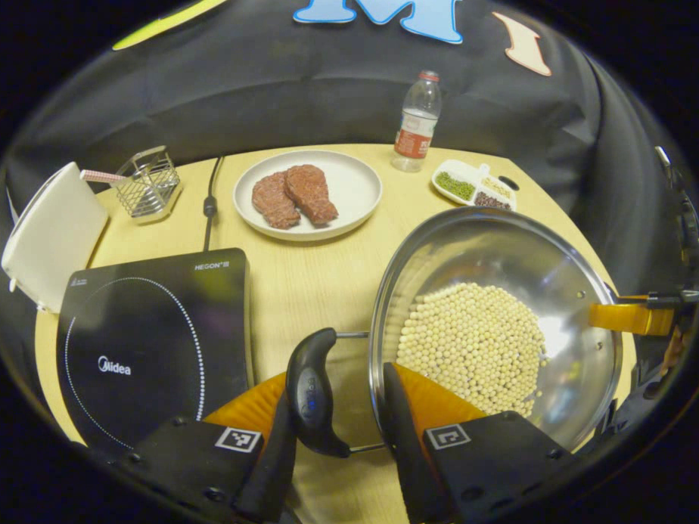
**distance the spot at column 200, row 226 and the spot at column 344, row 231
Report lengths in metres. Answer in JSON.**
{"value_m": 0.207}

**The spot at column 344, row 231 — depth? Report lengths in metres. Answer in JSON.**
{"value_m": 0.296}

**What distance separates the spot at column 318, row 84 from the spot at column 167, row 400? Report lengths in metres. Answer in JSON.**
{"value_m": 0.550}

